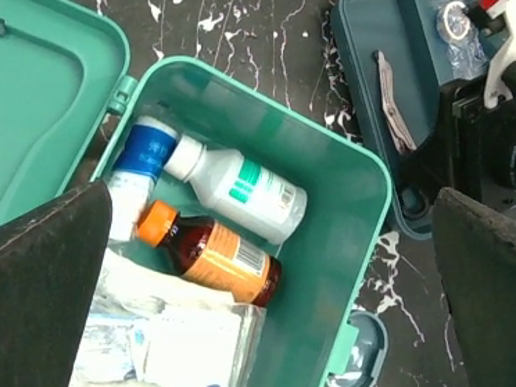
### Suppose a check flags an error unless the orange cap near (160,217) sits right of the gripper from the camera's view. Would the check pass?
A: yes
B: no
B

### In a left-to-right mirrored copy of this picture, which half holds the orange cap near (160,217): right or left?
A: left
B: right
B

